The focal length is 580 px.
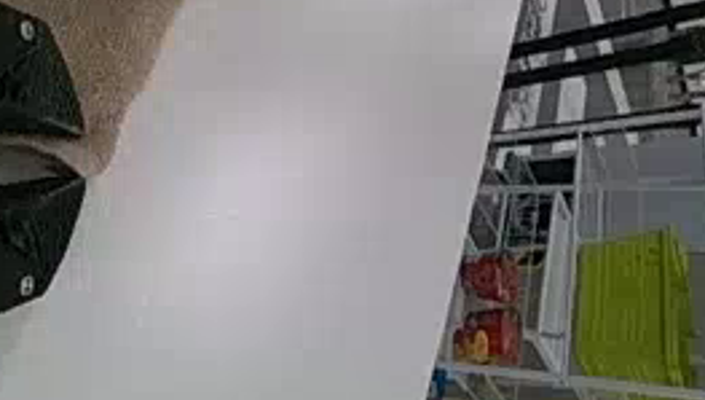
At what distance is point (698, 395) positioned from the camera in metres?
1.15

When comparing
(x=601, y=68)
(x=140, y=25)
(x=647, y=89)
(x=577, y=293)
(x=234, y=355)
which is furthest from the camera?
(x=647, y=89)

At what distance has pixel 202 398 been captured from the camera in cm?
25.0

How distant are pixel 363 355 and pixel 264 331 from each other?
0.285 feet

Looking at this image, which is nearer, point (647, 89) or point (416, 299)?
point (416, 299)

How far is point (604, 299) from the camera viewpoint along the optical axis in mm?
1358

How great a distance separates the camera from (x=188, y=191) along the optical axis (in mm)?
253

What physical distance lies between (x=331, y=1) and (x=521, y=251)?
2.15 m

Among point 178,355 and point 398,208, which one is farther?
point 398,208

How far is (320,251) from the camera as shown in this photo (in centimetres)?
32.7

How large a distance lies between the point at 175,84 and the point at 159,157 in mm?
35

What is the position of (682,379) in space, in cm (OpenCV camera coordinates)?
(61.9, 33.8, 121.7)

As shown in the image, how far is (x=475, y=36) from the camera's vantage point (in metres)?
0.55

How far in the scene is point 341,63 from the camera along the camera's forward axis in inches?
14.25

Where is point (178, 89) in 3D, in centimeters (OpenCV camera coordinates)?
(-7.9, -4.9, 25.3)

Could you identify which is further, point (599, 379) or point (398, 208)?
point (599, 379)

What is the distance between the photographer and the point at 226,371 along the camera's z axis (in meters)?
0.26

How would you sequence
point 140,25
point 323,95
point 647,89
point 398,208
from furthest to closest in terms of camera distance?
point 647,89
point 398,208
point 323,95
point 140,25

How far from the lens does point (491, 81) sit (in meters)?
0.57

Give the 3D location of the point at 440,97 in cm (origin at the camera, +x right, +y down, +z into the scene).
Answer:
(6.9, -8.2, 47.4)

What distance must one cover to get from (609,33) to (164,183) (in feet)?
6.08

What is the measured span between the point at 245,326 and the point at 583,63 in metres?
2.19

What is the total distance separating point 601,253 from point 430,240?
1141 mm
